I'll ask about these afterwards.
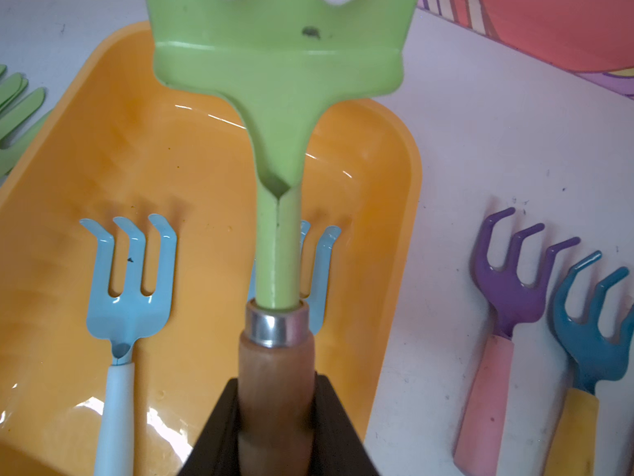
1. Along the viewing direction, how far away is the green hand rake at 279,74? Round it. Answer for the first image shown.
about 8 cm
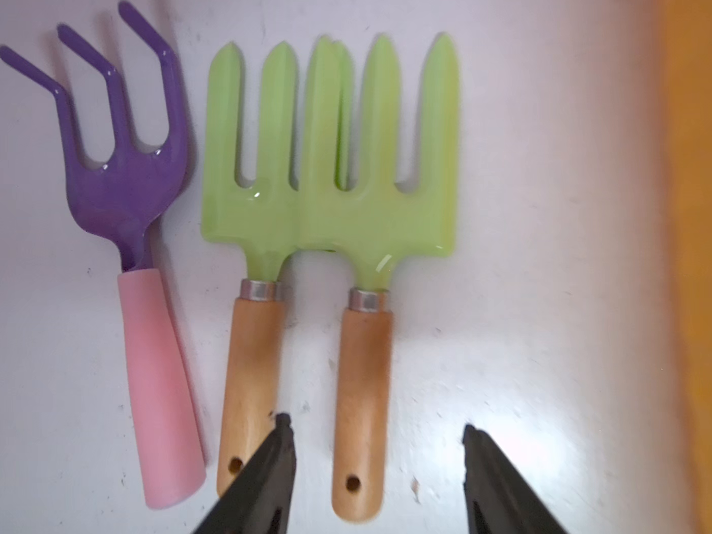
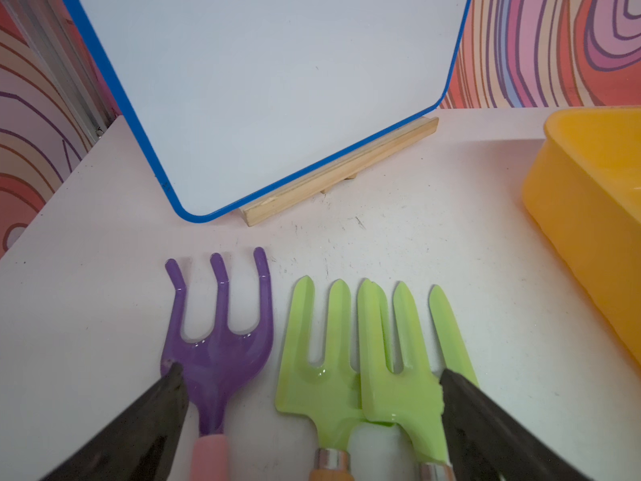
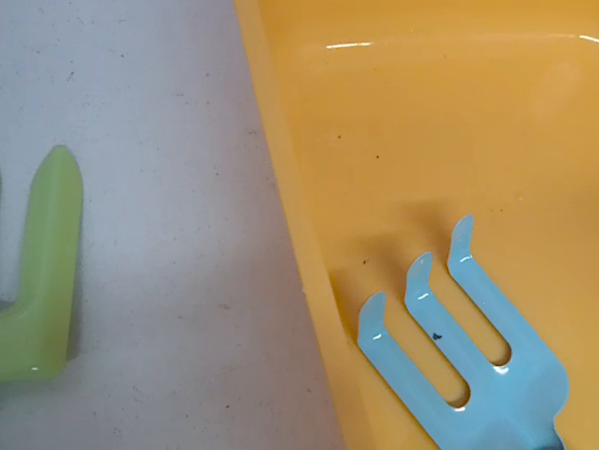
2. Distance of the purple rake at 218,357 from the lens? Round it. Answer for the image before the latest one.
about 17 cm
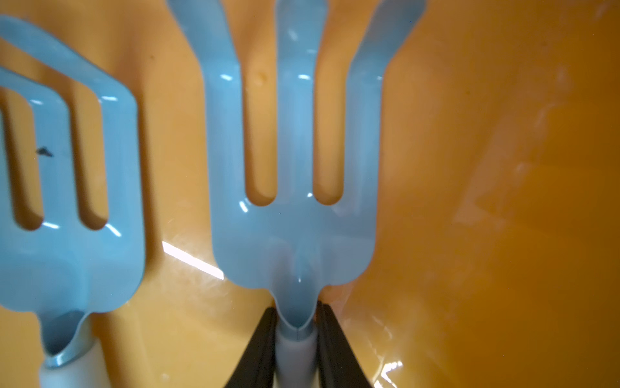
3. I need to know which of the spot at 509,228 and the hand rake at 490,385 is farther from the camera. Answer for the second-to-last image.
the spot at 509,228
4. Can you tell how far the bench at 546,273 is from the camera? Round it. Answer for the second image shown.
about 14 cm
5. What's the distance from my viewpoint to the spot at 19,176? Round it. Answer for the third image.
about 29 cm
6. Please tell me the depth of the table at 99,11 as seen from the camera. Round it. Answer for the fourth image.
about 29 cm
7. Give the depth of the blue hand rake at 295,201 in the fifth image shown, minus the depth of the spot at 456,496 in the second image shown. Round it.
-7 cm
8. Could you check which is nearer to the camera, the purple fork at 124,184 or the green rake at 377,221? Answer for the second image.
the green rake
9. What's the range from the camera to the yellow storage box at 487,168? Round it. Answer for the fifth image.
about 9 cm
